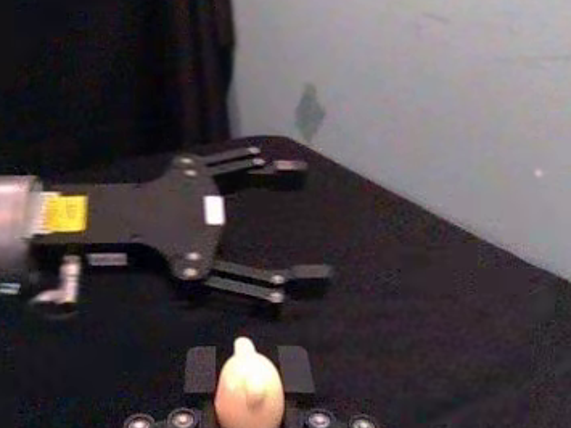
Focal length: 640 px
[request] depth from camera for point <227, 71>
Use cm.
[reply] About 94.4 cm.
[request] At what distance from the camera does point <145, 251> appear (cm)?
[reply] I'd estimate 30.9 cm.
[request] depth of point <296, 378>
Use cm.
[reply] That's 15.0 cm.
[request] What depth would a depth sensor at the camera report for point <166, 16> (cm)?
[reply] The camera is 88.9 cm from point <166, 16>.
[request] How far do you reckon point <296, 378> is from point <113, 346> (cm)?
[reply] Approximately 33.4 cm.
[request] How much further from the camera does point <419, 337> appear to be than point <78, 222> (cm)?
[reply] Point <419, 337> sits 14.2 cm further back.
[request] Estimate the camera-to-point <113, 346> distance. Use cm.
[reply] Approximately 45.3 cm.
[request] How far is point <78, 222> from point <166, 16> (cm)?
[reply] Straight line: 65.2 cm.
